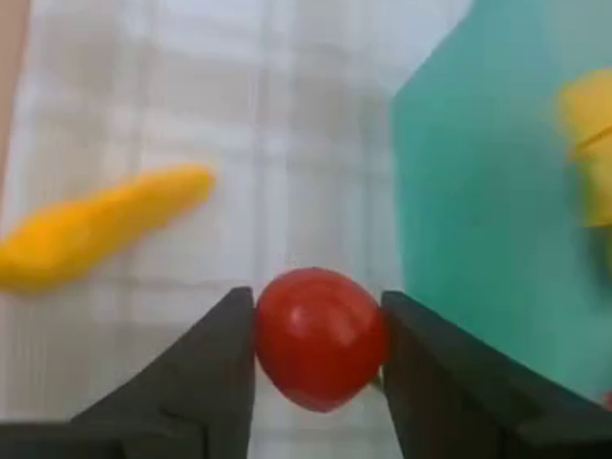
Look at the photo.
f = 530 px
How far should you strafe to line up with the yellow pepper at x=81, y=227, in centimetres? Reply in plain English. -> Centering the tool tip on the yellow pepper at x=81, y=227 calls for a sideways translation of 5 centimeters to the left.
